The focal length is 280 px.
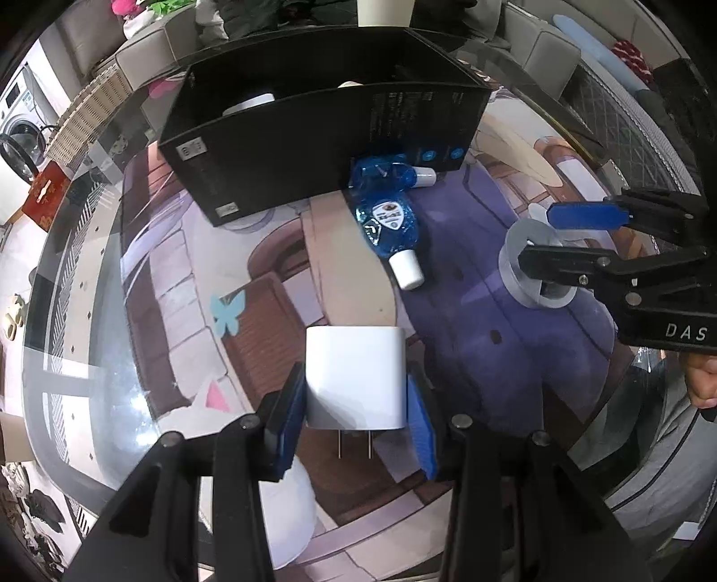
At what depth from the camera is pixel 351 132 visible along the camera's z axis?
0.396 feet

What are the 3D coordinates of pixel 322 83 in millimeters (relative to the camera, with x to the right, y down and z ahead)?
(-29, -182, 181)

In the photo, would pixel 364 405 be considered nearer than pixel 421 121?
Yes

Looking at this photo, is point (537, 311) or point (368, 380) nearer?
point (368, 380)

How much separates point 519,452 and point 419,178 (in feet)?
0.50

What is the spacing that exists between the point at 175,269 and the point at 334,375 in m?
0.12

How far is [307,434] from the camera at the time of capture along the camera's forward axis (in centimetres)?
12.2

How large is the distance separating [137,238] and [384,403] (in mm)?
204

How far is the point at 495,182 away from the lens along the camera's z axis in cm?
17.6

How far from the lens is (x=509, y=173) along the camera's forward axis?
0.18 m

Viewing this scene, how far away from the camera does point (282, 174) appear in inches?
5.27

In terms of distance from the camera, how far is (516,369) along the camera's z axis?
134 mm

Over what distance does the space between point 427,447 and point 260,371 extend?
92mm

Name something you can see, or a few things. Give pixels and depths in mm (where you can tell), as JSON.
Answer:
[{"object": "round glass table", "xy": [67, 314]}, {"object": "printed mat", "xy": [278, 314], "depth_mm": 141}, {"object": "white plug charger", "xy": [356, 376], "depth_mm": 104}, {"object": "black box", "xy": [314, 130], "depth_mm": 113}]

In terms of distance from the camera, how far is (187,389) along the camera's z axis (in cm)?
12.6

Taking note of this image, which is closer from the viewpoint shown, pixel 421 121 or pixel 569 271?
pixel 569 271

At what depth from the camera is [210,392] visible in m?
0.13

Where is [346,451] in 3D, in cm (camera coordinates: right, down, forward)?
(-0.5, 7.5, 12.0)
